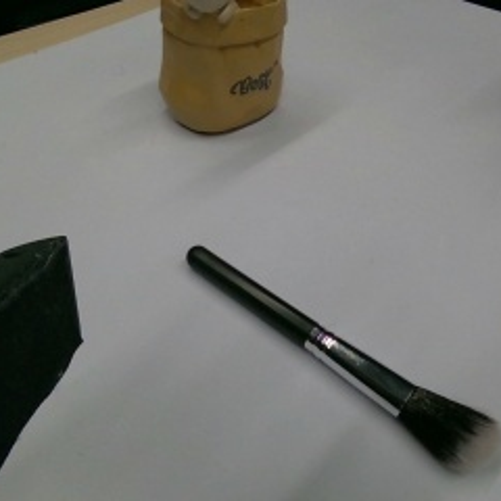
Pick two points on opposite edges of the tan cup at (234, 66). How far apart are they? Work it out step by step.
Real size ≈ 7.6 cm
Endpoints: (161, 66), (280, 66)
Size in pixels = 280 - 161 = 119 px
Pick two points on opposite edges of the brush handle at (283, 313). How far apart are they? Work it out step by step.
Real size ≈ 11.4 cm
Endpoints: (195, 249), (404, 401)
Size in pixels = sqrt((404 - 195)^2 + (401 - 249)^2) = 258 px
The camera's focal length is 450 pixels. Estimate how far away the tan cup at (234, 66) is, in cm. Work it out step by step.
Depth = focal length * real size / size in pixels = 450 * 7.6 / 119 = 28.7 cm
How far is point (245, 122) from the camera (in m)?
0.303
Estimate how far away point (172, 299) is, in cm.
20.9
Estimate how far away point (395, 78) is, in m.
0.367
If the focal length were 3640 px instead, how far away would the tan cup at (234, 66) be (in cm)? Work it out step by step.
Depth = focal length * real size / size in pixels = 3640 * 7.6 / 119 = 232.5 cm
